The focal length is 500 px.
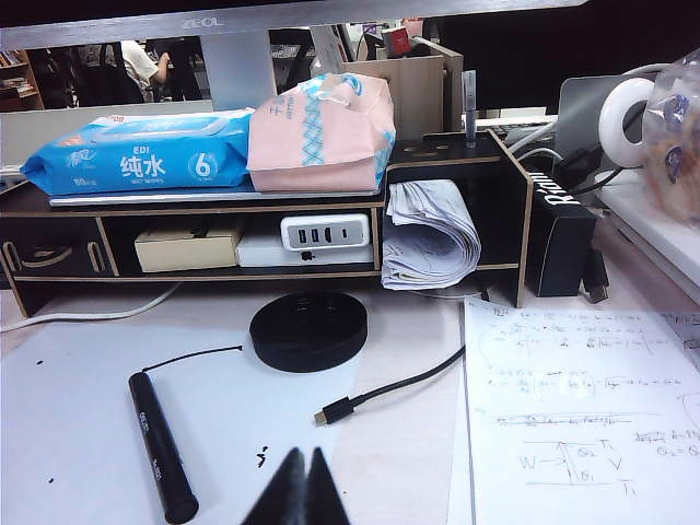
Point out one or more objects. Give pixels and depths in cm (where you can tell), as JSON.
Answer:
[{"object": "pink tissue pack", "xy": [324, 131], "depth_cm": 40.5}, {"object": "black USB-C cable", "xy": [394, 386]}, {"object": "dark wooden desk organiser", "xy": [515, 209], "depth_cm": 44.3}, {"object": "white USB charger", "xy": [326, 232], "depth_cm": 43.2}, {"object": "blue wet-wipe pack", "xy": [142, 152], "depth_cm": 42.2}, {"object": "beige box", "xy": [186, 246], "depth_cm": 45.4}]

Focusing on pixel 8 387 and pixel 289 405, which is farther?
pixel 8 387

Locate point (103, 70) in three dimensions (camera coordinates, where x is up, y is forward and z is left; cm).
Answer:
(119.6, 313.9, 158.8)

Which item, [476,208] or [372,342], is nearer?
[372,342]

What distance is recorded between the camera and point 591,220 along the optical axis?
1.413 ft

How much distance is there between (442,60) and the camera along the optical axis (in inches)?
25.53

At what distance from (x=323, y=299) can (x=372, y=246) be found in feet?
0.216

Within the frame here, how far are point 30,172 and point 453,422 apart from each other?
1.352 feet

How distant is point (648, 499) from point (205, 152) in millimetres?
391

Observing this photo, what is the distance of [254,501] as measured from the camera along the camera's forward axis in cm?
28.6

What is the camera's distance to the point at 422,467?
29.9 centimetres

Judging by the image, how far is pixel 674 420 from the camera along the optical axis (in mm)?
318

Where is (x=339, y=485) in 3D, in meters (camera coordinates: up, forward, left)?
(-0.131, 0.291, 0.010)

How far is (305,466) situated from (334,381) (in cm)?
29.4

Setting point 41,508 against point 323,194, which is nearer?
point 41,508

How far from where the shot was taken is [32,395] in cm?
38.3

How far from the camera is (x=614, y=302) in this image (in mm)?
450

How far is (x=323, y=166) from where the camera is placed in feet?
1.301
